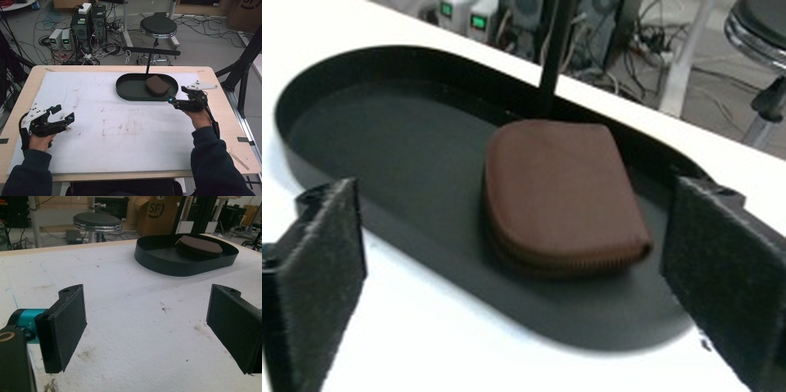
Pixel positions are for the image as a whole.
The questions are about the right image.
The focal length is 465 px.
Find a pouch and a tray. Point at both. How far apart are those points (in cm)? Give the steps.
Pouch: pixel (565, 196), depth ≈ 25.3 cm
Tray: pixel (378, 116), depth ≈ 34.2 cm
Gap across the image ≈ 13.9 cm
Depth gap = 34.2 − 25.3 = 8.9 cm
Distance = √(gap across the image² + depth gap²) = √(13.9² + 8.9²) = 16.5 cm
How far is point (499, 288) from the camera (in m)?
0.219
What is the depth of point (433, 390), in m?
0.205
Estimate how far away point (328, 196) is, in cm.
9.8
